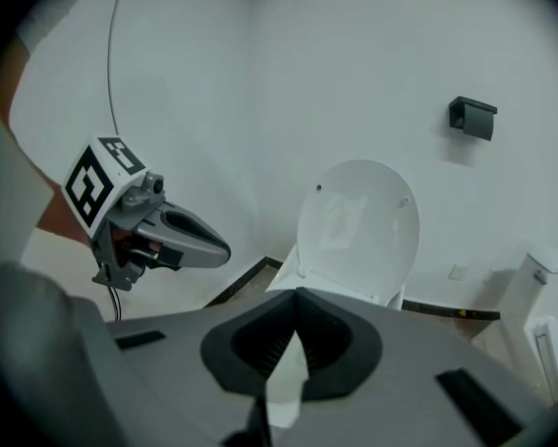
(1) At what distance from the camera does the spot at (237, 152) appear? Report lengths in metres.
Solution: 0.821
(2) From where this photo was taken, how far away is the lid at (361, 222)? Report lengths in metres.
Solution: 0.393
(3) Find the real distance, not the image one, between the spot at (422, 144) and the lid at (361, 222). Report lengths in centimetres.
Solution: 46.5
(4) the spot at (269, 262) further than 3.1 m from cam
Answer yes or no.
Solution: no
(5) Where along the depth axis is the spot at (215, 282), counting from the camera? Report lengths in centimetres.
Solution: 88.3
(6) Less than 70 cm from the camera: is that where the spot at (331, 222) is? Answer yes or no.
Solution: yes
